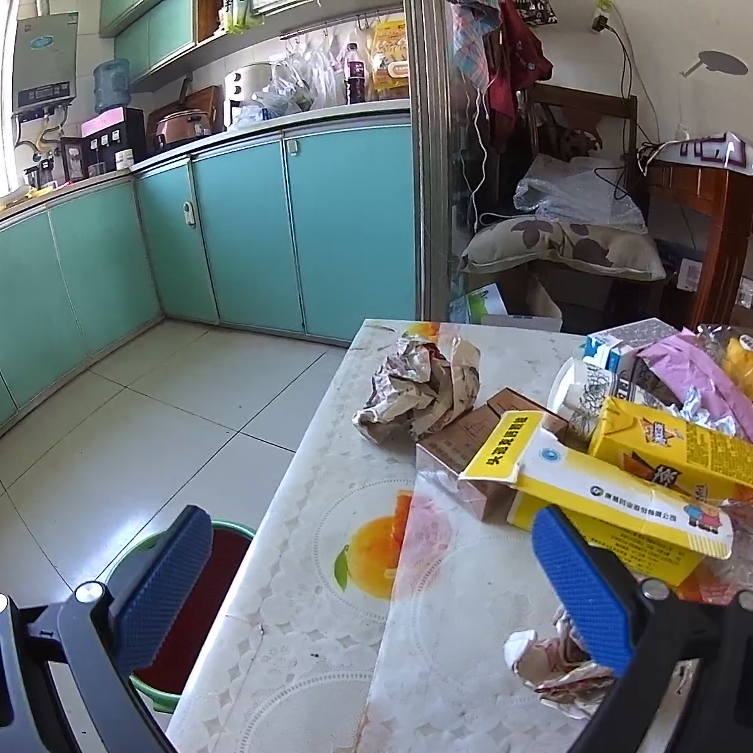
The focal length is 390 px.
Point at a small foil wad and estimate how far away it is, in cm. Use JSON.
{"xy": [422, 387], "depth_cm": 23.7}
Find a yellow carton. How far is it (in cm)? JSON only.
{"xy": [665, 449], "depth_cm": 16.1}
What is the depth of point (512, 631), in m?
0.15
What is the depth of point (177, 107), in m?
1.45
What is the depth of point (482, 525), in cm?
20.2
